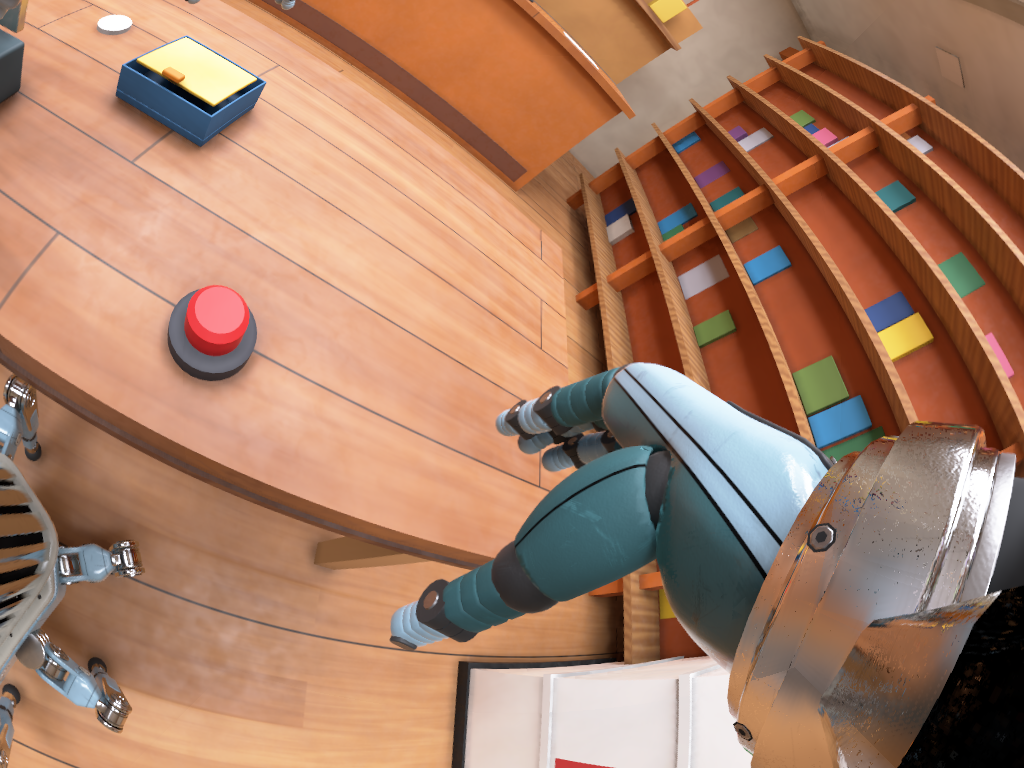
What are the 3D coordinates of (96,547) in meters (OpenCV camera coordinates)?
(-0.707, 0.278, 0.421)

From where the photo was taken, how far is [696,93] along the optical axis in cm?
360.8

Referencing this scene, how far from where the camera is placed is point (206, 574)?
72.4 cm

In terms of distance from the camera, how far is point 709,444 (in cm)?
7.0

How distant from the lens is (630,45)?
254.4cm

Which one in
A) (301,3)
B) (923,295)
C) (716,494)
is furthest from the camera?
(301,3)

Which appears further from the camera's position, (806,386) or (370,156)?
(806,386)

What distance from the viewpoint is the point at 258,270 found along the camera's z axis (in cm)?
36.2

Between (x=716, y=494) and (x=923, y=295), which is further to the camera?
(x=923, y=295)

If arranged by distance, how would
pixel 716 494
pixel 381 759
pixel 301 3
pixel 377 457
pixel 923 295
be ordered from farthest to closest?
pixel 301 3 → pixel 923 295 → pixel 381 759 → pixel 377 457 → pixel 716 494

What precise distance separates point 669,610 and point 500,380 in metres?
1.504

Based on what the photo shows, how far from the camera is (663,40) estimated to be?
2458 mm

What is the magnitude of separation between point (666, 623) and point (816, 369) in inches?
49.44

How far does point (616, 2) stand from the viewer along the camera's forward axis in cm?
224.4

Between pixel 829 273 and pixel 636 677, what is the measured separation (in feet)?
5.650

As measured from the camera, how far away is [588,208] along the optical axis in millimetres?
2988

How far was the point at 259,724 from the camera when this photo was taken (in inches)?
24.74

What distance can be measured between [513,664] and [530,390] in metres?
1.077

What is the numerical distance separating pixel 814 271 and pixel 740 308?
451 millimetres

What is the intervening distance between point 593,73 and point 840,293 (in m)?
1.795

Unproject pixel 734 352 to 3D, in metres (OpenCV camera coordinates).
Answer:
(1.088, -0.154, 1.850)

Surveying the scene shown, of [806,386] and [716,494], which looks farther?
[806,386]

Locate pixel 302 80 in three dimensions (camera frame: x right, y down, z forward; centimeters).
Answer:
(-34.7, -50.2, 50.5)
